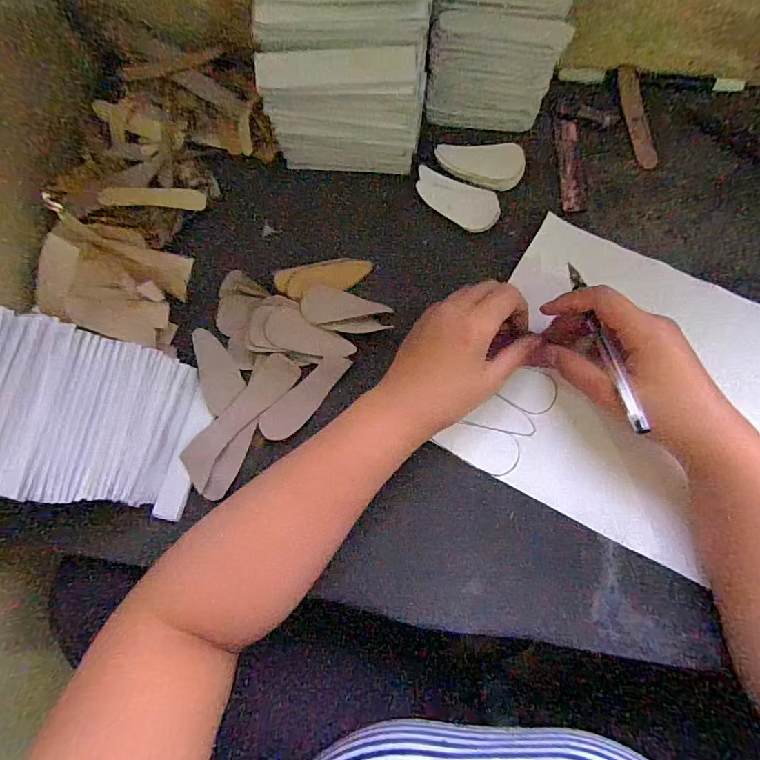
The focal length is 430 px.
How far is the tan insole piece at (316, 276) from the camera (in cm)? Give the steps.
Edge pixels: (274, 286), (373, 268)
Actual span ≈ 8.2 cm
Apparent span = √((373 - 274)² + (286 - 268)²) = 101 px
Distance from the camera = focal length × actual span / apparent span = 430 × 8.2 / 101 = 34.9 cm
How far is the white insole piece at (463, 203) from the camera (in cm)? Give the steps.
Edge pixels: (415, 186), (499, 218)
Actual span ≈ 7.3 cm
Apparent span = √((499 - 415)² + (218 - 186)²) = 90 px
Distance from the camera = focal length × actual span / apparent span = 430 × 7.3 / 90 = 34.9 cm
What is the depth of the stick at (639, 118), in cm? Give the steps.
Edge pixels: (623, 66), (649, 170)
Actual span ≈ 8.9 cm
Apparent span = √((649 - 623)² + (170 - 66)²) = 107 px
Distance from the camera = focal length × actual span / apparent span = 430 × 8.9 / 107 = 35.8 cm
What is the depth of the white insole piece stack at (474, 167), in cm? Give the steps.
Edge pixels: (437, 162), (525, 161)
Actual span ≈ 7.3 cm
Apparent span = √((525 - 437)² + (162 - 161)²) = 88 px
Distance from the camera = focal length × actual span / apparent span = 430 × 7.3 / 88 = 35.7 cm
